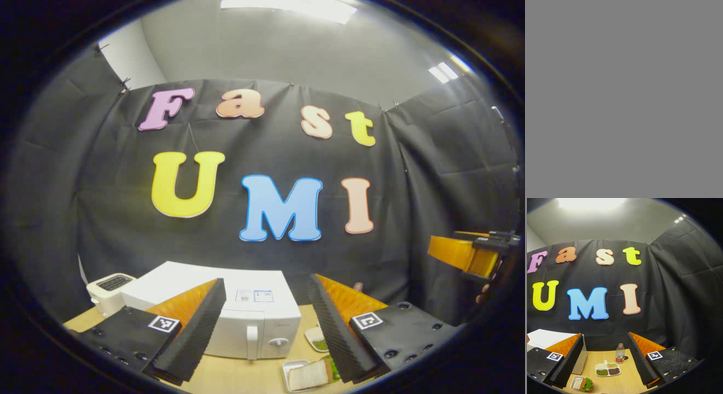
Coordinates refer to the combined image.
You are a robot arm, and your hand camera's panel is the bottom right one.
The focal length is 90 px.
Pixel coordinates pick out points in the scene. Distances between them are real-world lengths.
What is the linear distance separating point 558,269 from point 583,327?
651mm

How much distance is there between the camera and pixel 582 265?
679mm

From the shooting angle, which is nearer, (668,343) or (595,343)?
(595,343)

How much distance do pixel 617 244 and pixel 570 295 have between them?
2.624 ft

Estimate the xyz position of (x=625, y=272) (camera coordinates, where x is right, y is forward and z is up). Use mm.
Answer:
(9, 804, 258)

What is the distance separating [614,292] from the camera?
2.449ft

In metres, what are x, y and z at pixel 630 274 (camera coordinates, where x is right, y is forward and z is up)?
(0.057, 0.814, 0.233)

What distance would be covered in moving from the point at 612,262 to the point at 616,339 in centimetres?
81.2

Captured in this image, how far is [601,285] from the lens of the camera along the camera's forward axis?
71.7cm

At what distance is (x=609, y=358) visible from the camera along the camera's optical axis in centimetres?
49.5

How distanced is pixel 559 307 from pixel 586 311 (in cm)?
24.0

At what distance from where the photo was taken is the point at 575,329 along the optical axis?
600mm

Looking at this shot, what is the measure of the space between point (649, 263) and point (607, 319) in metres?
0.78

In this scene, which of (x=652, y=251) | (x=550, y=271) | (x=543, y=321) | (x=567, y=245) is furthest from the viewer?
(x=652, y=251)

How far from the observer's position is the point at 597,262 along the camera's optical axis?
728mm

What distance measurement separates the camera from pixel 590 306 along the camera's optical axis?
668mm

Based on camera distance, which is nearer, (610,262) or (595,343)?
(595,343)

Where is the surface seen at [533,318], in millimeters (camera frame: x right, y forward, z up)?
(-838, 443, -251)

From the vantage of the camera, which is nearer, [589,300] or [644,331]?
[589,300]

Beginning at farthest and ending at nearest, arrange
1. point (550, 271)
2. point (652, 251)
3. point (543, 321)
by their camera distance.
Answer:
point (652, 251) → point (550, 271) → point (543, 321)

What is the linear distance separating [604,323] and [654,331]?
51.7 centimetres

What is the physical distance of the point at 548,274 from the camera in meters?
0.55

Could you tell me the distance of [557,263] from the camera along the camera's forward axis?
0.59m
